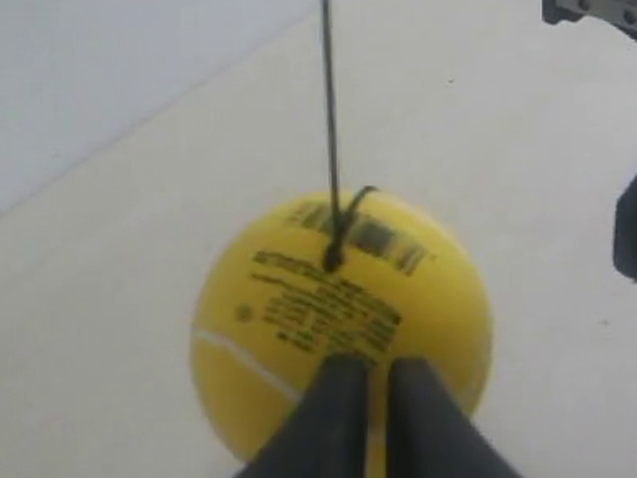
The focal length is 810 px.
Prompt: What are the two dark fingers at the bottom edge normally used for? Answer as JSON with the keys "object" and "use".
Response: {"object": "gripper fingers", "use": "grasping and holding objects"}

Prompt: Work out how far the ball @ (x=407, y=306) is from the camera's viewpoint. Use millimetres. Format: JSON
Response: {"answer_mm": 143}

Prompt: How far back from the lens is the spot at pixel (x=598, y=396), in millimetres? Format: JSON
Response: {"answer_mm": 361}

Prompt: How far off is the spot at pixel (x=146, y=32) from whoever took this picture, in millimetres? Format: JSON
Response: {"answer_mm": 556}

Prompt: Give me the range from the camera to the spot at pixel (x=357, y=81). Use millimetres. Format: JSON
Response: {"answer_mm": 611}

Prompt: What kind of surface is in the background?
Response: A plain, pale off-white surface

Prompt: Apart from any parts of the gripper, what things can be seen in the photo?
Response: There is a round yellow object with dark printing on it, and a thin dark cord or wire in front of it.

